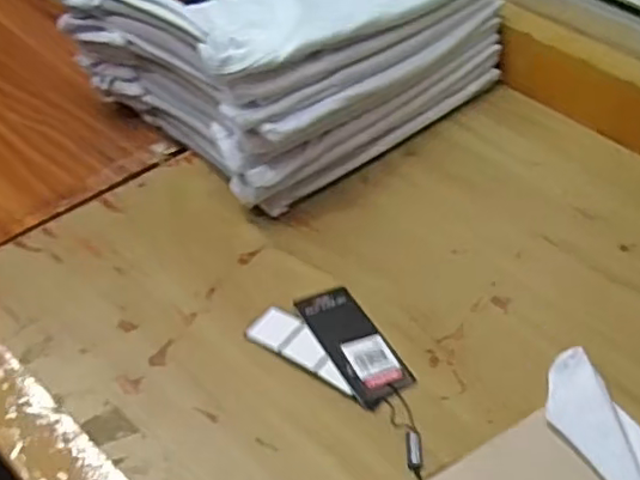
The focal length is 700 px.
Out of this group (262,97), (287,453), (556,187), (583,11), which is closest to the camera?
(287,453)

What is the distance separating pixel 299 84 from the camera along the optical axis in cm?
58.0

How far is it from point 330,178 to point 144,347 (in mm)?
231

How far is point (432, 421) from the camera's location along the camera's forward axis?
1.605ft

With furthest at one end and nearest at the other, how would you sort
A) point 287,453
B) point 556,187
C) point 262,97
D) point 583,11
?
point 583,11, point 556,187, point 262,97, point 287,453

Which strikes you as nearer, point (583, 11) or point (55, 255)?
point (55, 255)

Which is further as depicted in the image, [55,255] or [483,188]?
[483,188]

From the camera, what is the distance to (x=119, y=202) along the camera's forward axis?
64.7cm

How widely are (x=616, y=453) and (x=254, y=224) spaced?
1.139 feet

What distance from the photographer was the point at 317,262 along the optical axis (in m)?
0.596

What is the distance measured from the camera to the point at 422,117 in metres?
0.723

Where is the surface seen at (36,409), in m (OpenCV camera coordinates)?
(-0.192, 0.116, 0.487)

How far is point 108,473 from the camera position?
18.08 inches

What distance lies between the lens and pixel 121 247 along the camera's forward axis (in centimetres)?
60.7

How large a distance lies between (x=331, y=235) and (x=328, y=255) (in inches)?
0.97

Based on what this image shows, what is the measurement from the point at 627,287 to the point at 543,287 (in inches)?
2.88

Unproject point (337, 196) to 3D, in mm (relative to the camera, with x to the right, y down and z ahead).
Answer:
(17, -40, 656)

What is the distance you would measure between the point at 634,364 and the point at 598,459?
0.111 meters

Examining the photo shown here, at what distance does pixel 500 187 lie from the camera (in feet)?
2.165

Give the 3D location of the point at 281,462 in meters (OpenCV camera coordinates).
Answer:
(-0.026, 0.151, 0.471)

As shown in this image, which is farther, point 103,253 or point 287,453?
point 103,253

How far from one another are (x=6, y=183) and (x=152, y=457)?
34.2cm

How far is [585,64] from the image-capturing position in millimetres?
709
